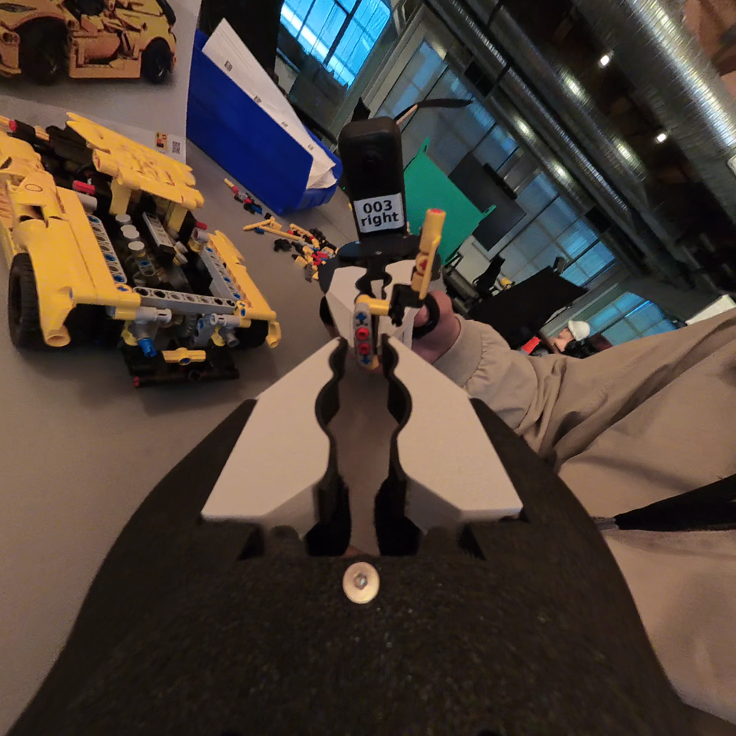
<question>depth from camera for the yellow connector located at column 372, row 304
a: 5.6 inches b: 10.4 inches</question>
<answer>a</answer>
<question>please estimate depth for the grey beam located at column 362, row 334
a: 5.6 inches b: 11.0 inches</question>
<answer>a</answer>
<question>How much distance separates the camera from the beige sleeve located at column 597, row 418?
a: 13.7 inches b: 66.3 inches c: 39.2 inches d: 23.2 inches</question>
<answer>a</answer>
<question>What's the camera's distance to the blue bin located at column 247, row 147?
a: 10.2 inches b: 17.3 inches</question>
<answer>b</answer>
